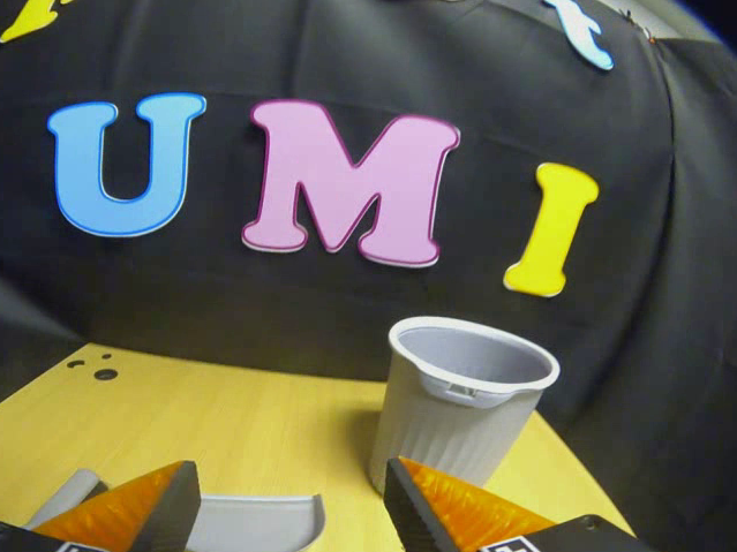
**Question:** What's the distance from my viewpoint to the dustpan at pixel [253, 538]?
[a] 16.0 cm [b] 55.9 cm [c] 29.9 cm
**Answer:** c

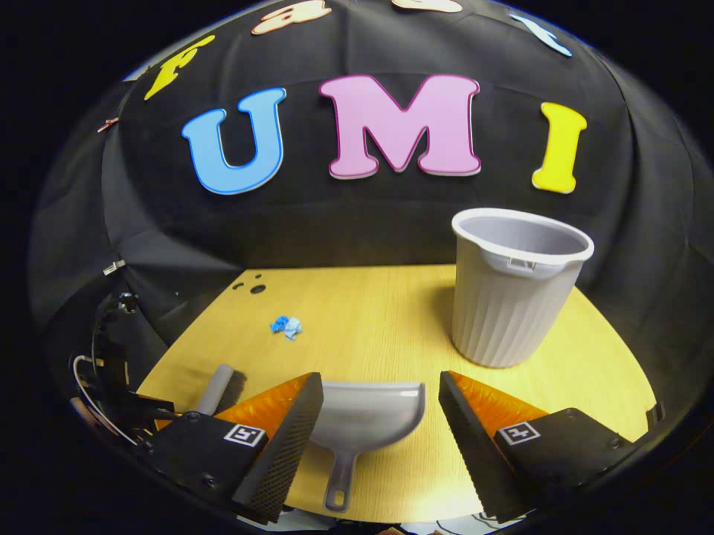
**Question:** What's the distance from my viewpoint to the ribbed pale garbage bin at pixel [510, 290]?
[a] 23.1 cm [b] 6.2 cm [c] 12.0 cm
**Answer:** a

